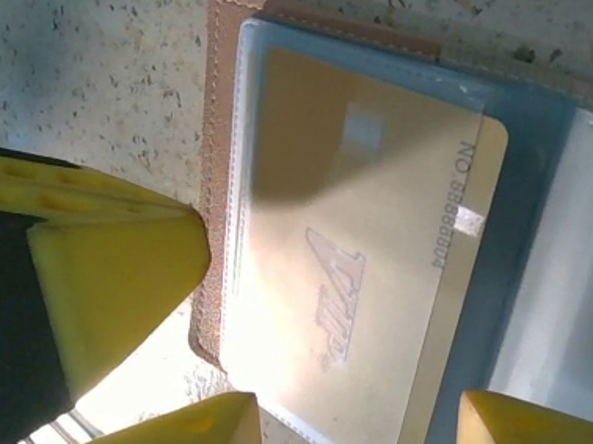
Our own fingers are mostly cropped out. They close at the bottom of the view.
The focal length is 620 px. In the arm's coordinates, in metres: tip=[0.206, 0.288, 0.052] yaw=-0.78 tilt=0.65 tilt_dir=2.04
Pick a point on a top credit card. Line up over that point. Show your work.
Top credit card: at (347, 267)
Going straight down, the gripper lands at: (449, 342)
Gap right in the picture: about -0.023 m
Gap up in the picture: about 0.011 m
Picture right, in the arm's axes = (cos(yaw), sin(yaw)) = (cos(-0.78), sin(-0.78)) = (0.711, -0.703)
Picture up, in the arm's axes = (-sin(yaw), cos(yaw)) = (0.703, 0.711)
Move = gap right * picture right + gap up * picture up = -0.023 * (0.711, -0.703) + 0.011 * (0.703, 0.711) = (-0.009, 0.024) m
New position = tip + move = (0.206, 0.288) + (-0.009, 0.024) = (0.197, 0.312) m
Length of the move = sqrt((-0.009)^2 + 0.024^2) = 0.026 m
Lined up before the move (within 0.02 m)? 0.026 >= 0.02, so no
